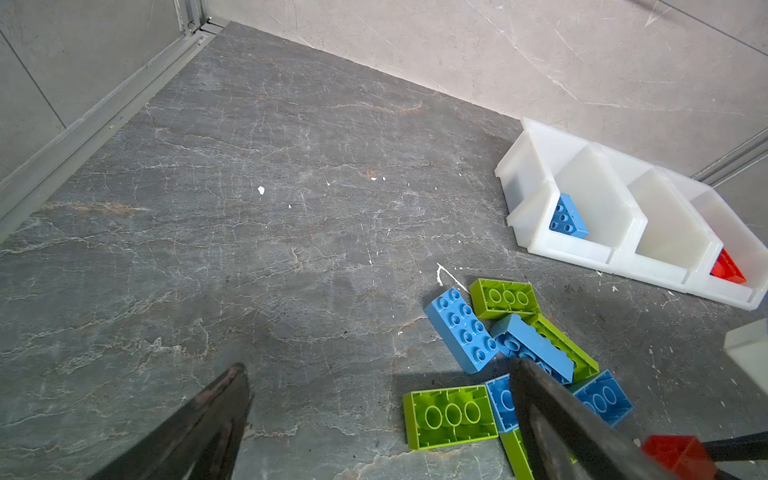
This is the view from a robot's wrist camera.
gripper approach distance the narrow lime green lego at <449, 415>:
0.058 meters.
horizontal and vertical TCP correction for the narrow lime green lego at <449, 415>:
0.050 meters to the right, 0.120 meters down.
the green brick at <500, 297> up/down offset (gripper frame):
0.089 meters down.
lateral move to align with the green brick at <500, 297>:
0.117 meters to the right.
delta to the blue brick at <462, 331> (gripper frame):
0.071 meters to the right, 0.095 meters down, 0.111 meters forward.
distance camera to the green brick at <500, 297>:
0.265 meters.
